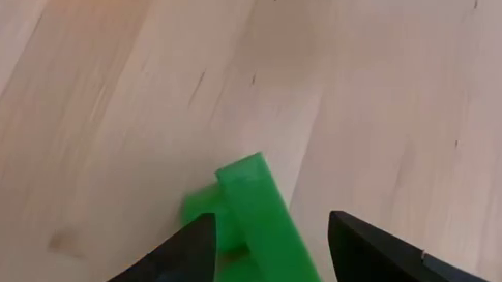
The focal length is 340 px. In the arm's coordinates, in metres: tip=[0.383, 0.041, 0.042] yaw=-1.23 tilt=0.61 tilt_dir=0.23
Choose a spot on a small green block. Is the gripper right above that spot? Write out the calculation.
Small green block: at (259, 252)
Where the gripper would land: (265, 234)
Offset right in the picture ≈ -0.002 m
Offset up in the picture ≈ -0.007 m
Picture right, in the arm's axes = (cos(yaw), sin(yaw)) = (cos(-1.23), sin(-1.23)) = (0.334, -0.942)
Picture up, in the arm's axes = (-sin(yaw), cos(yaw)) = (0.942, 0.334)
Move = offset right * picture right + offset up * picture up = -0.002 * (0.334, -0.942) + (-0.007) * (0.942, 0.334) = (-0.007, 0.000) m
New position = tip + move = (0.383, 0.041) + (-0.007, 0.000) = (0.376, 0.041) m
Distance to move = sqrt((-0.007)^2 + 0.000^2) = 0.007 m
Lined up (within 0.02 m)? 0.007 < 0.02, so yes
